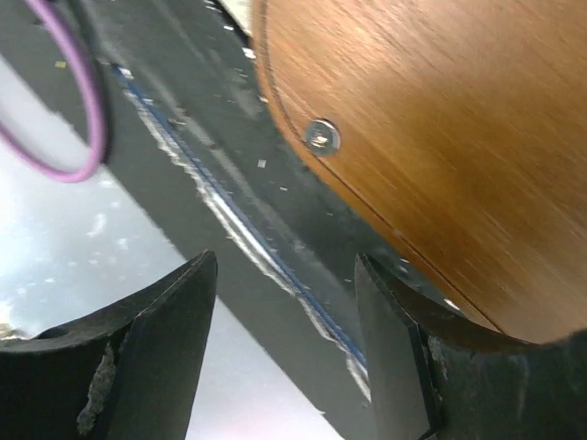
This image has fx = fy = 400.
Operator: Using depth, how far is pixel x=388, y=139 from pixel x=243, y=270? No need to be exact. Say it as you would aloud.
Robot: eleven centimetres
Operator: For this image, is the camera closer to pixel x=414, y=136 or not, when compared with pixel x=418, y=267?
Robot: yes
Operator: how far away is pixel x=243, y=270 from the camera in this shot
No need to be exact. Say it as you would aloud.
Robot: twenty centimetres
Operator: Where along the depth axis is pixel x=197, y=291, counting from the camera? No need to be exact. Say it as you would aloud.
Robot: twelve centimetres
